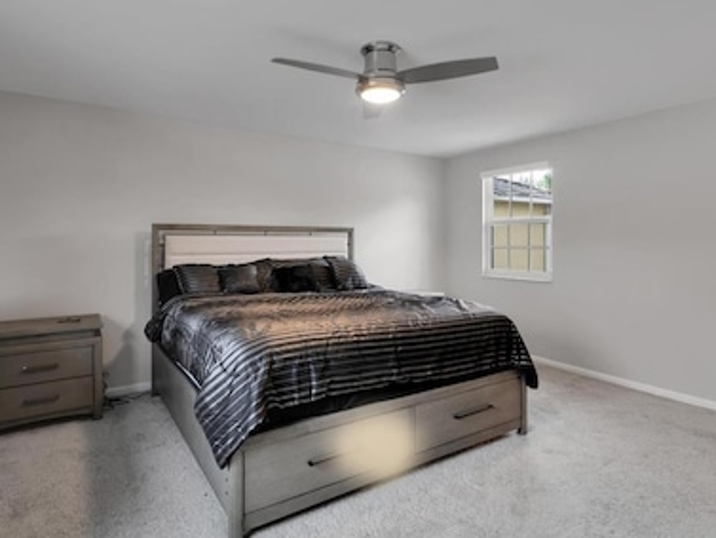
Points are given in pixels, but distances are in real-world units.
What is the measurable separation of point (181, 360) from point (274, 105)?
6.61 ft

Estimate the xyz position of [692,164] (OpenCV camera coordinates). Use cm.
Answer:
(259, -82, 351)

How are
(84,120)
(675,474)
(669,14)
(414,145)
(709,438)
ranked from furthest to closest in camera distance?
(414,145) > (84,120) > (709,438) > (675,474) > (669,14)

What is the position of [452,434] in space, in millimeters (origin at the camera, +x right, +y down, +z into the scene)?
(536, 928, 2639)

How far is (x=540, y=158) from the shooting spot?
4.58m

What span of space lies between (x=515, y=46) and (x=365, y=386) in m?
2.02

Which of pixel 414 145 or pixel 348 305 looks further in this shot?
pixel 414 145

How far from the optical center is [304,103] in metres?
3.45

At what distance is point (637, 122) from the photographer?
3.82 meters

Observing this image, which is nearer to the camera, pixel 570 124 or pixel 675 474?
pixel 675 474

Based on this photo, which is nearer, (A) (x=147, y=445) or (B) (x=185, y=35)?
(B) (x=185, y=35)

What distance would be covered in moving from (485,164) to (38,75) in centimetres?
425

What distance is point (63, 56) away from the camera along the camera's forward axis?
8.47 feet

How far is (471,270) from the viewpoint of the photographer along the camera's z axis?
17.9 feet

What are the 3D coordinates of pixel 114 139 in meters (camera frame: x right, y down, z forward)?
(-1.99, -1.07, 3.63)

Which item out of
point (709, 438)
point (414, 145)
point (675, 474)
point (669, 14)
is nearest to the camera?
point (669, 14)

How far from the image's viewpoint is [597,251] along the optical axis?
4187 millimetres

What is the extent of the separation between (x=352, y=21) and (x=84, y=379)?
9.45ft

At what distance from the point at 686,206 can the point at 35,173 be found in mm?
5029

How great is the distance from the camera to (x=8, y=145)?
326 centimetres

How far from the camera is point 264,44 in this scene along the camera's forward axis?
2.42 m

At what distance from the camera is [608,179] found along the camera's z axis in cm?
405

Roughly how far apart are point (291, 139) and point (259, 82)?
1524mm
